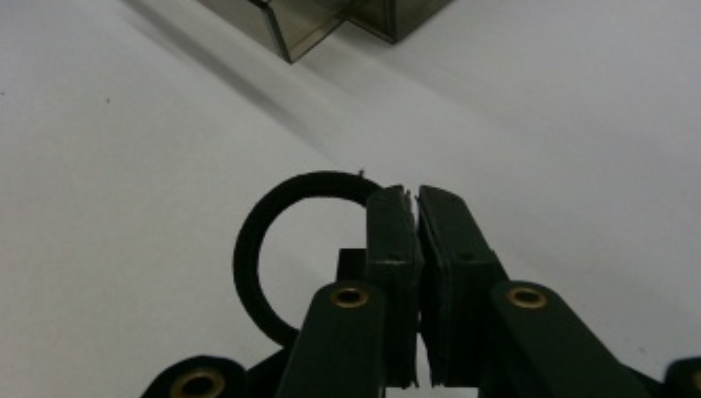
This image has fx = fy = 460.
Q: From this vantage point, how far off is the spot at pixel [230, 230] in m? Roughly is fine. Digits only.
A: 0.20
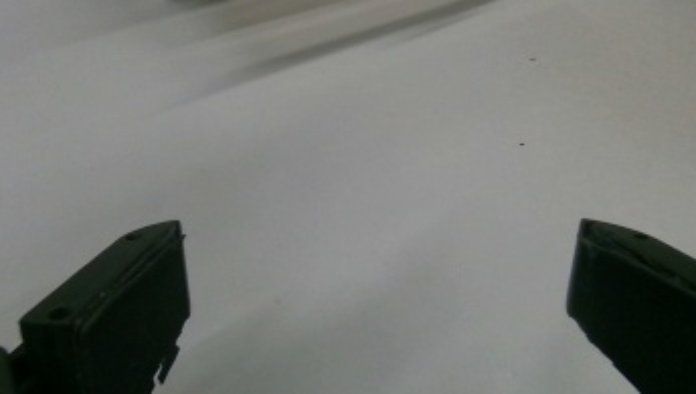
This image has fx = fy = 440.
Q: From this vantage point, how far off is the spot at pixel [310, 199] in m? Roughly is fine. Digits only.
A: 0.16
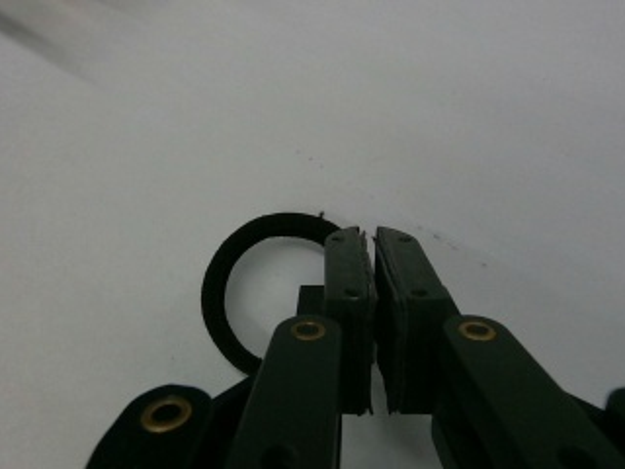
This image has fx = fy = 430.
Q: From this vantage point, how far off is the spot at pixel [618, 253] in m? Roughly is fine. Digits only.
A: 0.11
